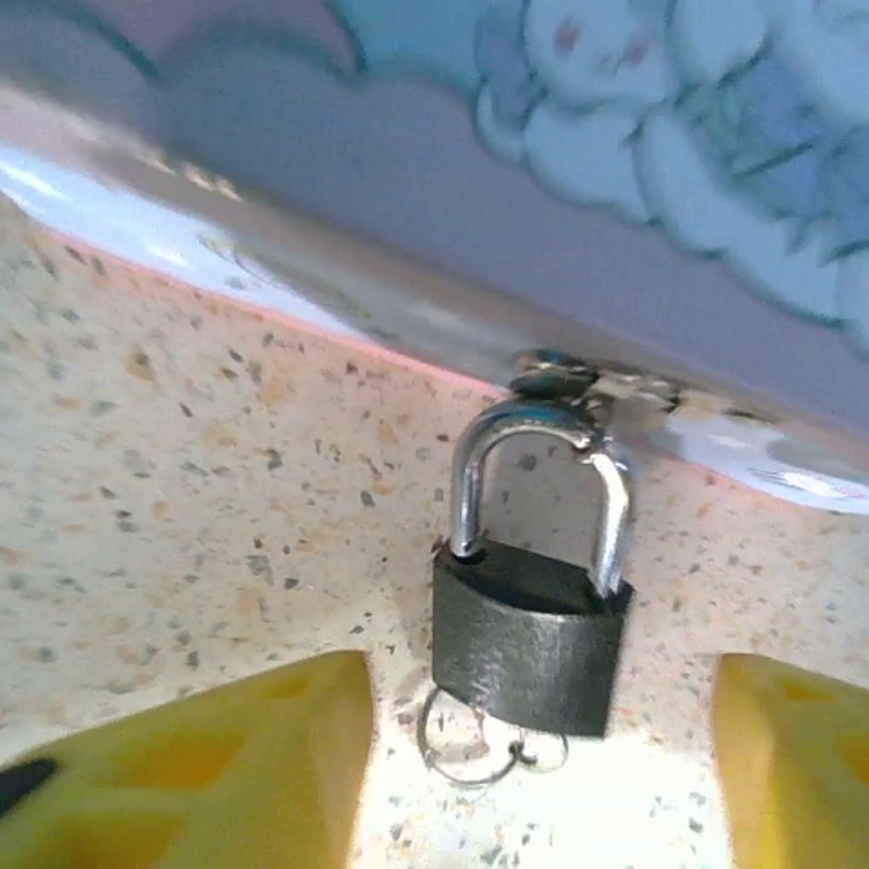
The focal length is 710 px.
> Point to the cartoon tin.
<766, 181>
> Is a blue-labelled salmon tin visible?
No.
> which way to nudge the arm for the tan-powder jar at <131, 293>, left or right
Not in frame.
